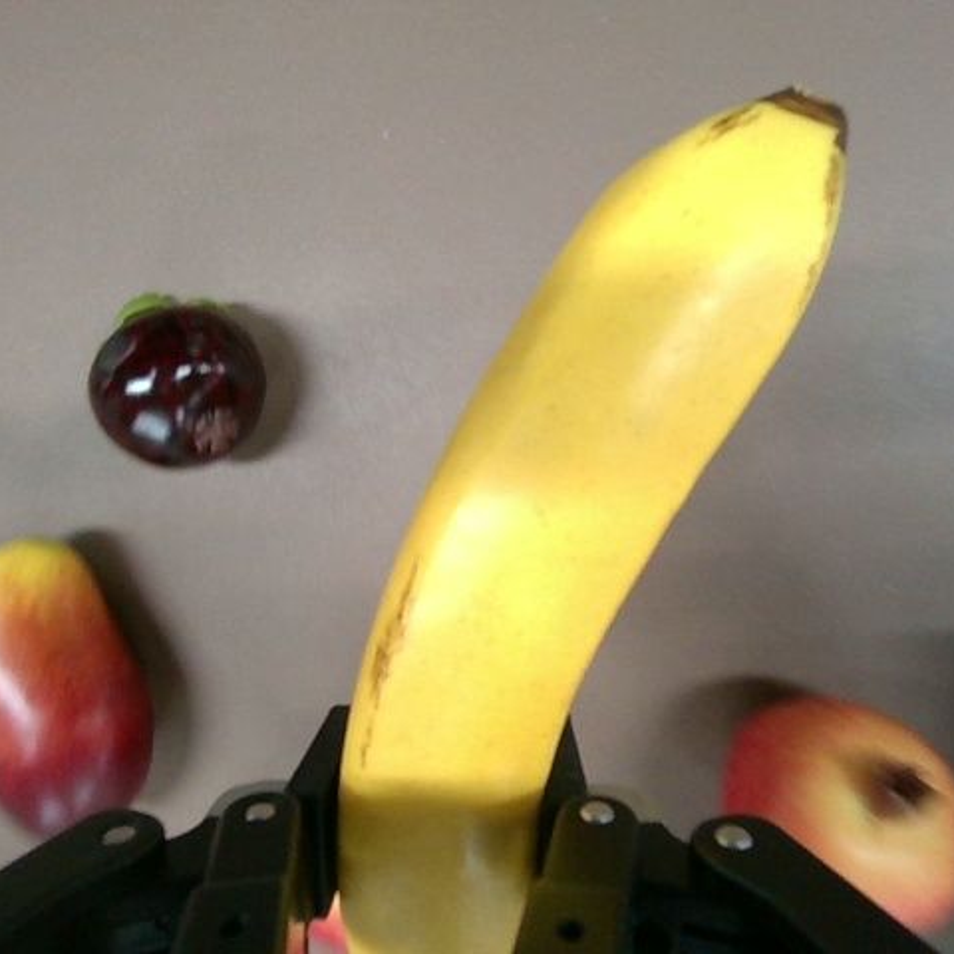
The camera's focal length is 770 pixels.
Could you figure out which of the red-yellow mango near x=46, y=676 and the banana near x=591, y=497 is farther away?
The red-yellow mango, I'd say.
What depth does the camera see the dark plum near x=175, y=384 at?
Around 0.262 m.
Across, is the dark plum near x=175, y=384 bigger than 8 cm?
no
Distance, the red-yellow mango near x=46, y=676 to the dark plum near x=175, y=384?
It's about 0.120 m.
